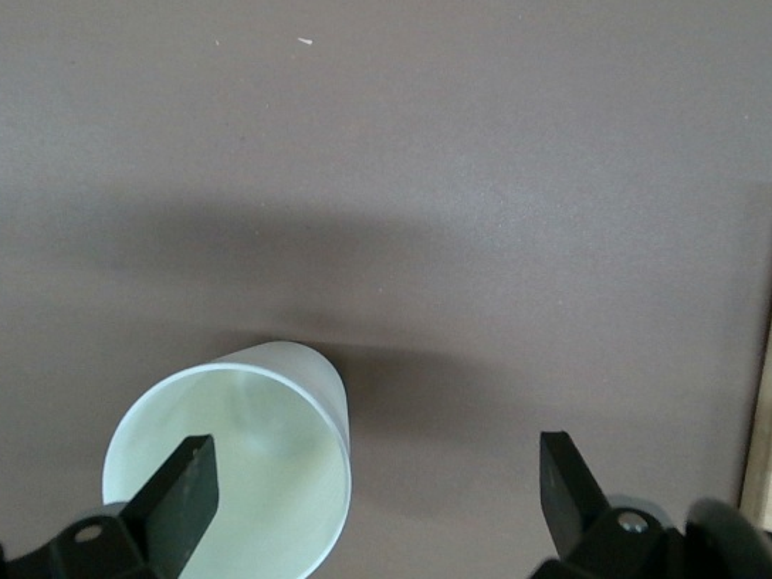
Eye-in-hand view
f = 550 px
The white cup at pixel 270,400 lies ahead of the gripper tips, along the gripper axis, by 81 millimetres.
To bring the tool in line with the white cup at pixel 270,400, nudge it left.
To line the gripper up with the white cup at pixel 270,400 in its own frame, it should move 53 millimetres to the left and 22 millimetres down.
